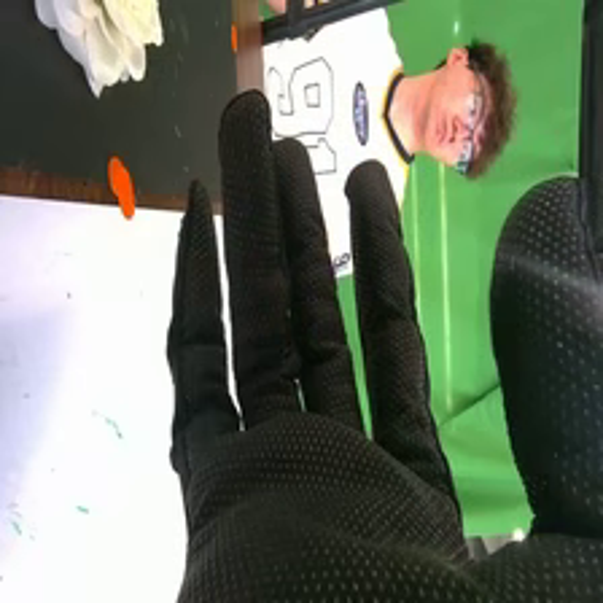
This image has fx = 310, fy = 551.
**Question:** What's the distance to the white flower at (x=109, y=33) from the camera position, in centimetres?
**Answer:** Somewhere near 16.7 centimetres.

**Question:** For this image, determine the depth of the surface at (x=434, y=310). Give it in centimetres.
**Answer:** Looks like 119.0 centimetres.

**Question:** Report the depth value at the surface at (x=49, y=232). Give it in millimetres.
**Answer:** Looks like 139 millimetres.

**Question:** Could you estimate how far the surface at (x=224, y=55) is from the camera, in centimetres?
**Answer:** The camera is 32.7 centimetres from the surface at (x=224, y=55).

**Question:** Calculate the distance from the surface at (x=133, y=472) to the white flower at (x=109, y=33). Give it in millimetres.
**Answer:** I'd say 141 millimetres.

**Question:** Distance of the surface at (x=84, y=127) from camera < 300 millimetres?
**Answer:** Yes

